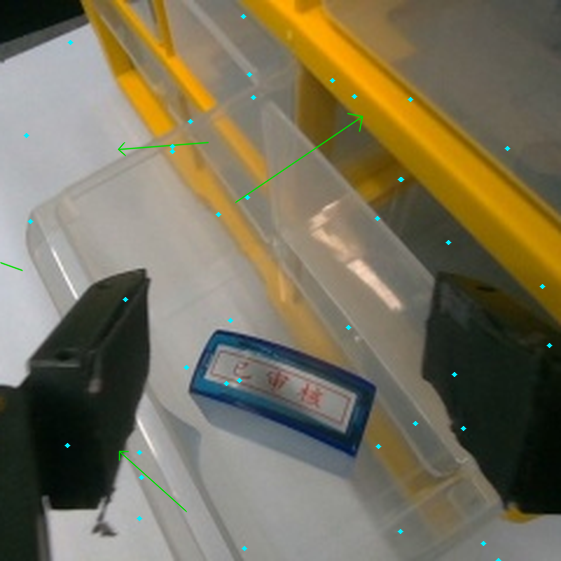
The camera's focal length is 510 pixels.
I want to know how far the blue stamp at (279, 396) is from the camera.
0.127 metres
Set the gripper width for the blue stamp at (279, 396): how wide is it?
0.019 metres
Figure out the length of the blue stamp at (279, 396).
0.045 metres
